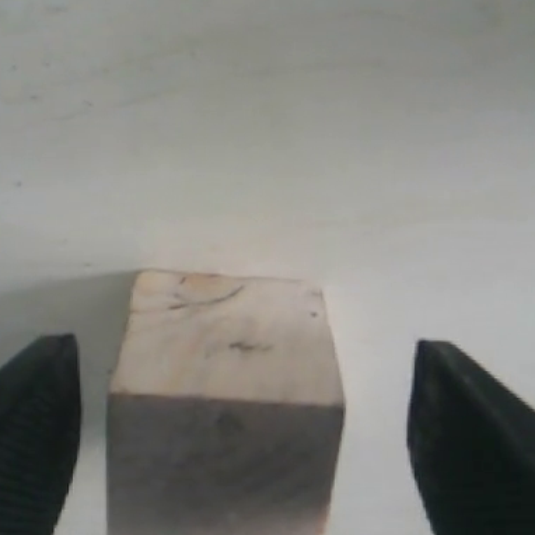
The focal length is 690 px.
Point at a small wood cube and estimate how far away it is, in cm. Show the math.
Location: (227, 397)
Edge pixels: (108, 416), (340, 432)
Apparent size = √((340 − 108)² + (432 − 416)²) = 233 px
Physical size ≈ 3.7 cm
Distance from the camera = focal length × physical size ÷ apparent size = 690 × 3.7 ÷ 233 = 11.0 cm
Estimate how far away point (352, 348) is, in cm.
15.4
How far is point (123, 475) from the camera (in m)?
0.112
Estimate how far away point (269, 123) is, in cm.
13.4
